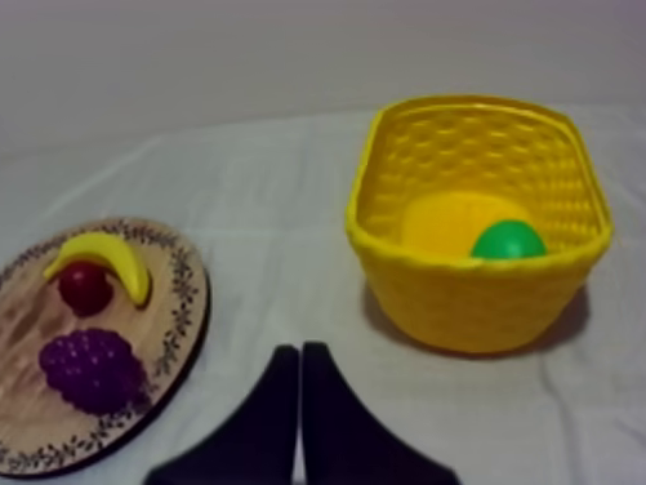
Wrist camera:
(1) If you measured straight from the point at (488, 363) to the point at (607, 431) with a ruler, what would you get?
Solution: 10.3 centimetres
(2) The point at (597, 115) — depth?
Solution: 56.4 centimetres
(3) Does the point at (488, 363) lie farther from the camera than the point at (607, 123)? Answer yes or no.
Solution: No
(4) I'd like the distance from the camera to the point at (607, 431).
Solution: 28.3 centimetres
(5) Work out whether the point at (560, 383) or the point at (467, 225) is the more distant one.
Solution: The point at (467, 225)
